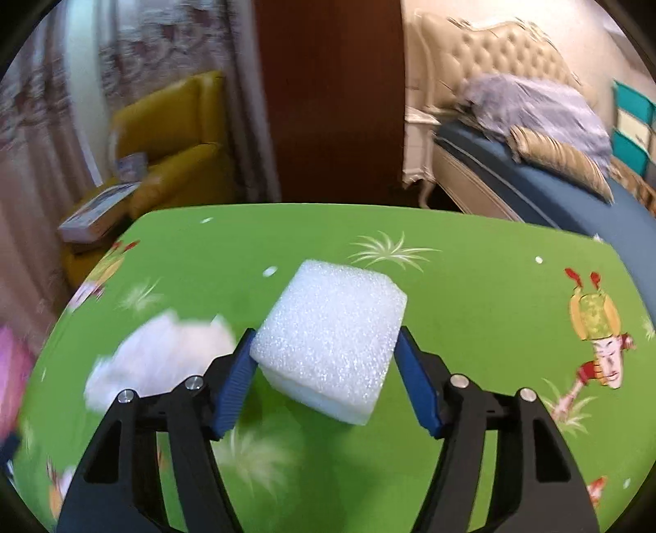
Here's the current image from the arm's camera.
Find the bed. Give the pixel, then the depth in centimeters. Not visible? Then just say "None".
<533, 181>, 66.0 cm
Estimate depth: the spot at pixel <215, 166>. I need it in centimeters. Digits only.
102.2
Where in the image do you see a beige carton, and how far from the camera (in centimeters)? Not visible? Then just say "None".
None
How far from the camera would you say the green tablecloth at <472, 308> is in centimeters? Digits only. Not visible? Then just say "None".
17.1
